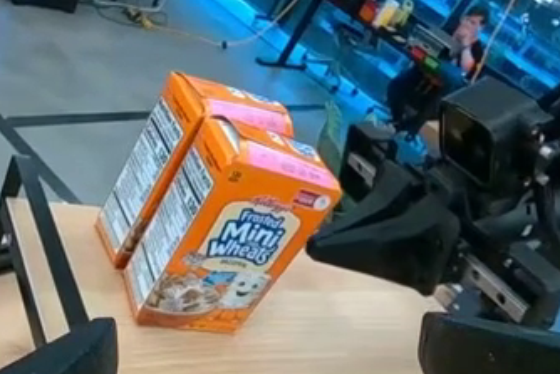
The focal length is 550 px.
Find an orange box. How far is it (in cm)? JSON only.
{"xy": [252, 197], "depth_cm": 27.6}
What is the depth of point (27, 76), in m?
2.614
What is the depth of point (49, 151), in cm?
224.2
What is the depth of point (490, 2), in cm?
381.5
